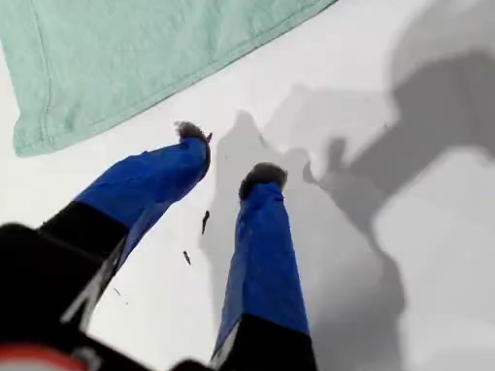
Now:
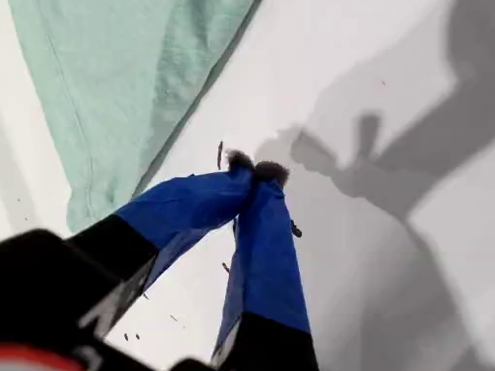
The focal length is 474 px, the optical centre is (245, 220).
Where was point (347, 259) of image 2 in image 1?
[312, 275]
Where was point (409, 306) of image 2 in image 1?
[358, 331]
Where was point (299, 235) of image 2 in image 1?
hidden
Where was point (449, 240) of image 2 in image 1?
[413, 286]
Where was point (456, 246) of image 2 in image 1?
[417, 293]
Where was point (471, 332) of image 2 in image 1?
[407, 367]
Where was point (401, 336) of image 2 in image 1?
[344, 354]
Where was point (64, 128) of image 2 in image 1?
[23, 44]
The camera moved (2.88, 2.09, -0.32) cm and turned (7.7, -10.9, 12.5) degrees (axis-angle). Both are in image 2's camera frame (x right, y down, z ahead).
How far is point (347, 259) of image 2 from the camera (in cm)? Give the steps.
In image 1: (312, 275)
Lens distortion: small
Without the rotation = (312, 275) rotated by (-7.7, 10.9, -12.5) degrees = (429, 318)
Parallax in x = 429 - 347 = 82 px
Pixels from centre = 429 - 245 = 184 px
Depth = (focal length * move right - pixels from centre * move ahead) / parallax = (474 * 2.88 - 184 * (-0.32)) / 82 = (1365.12 - (-58.88)) / 82 = 1424 / 82 = 17.4 cm
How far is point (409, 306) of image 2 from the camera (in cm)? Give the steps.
In image 1: (358, 331)
Lens distortion: small
Without the rotation = (358, 331) rotated by (-7.7, 10.9, -12.5) degrees = (497, 370)
Parallax in x = 497 - 409 = 88 px
Pixels from centre = 497 - 245 = 252 px
Depth = (focal length * move right - pixels from centre * move ahead) / parallax = (474 * 2.88 - 252 * (-0.32)) / 88 = (1365.12 - (-80.64)) / 88 = 1445.76 / 88 = 16.4 cm
